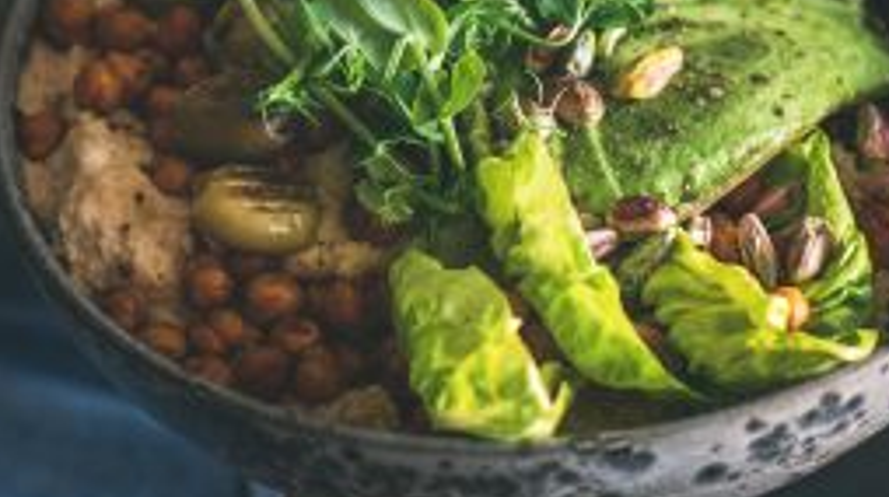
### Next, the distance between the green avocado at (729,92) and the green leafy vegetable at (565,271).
roughly 59 mm

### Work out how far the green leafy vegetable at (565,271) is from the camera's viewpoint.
roughly 522 mm

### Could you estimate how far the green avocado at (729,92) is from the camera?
roughly 560 mm

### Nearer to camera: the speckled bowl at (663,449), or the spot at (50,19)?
the speckled bowl at (663,449)

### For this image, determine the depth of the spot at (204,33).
roughly 591 mm

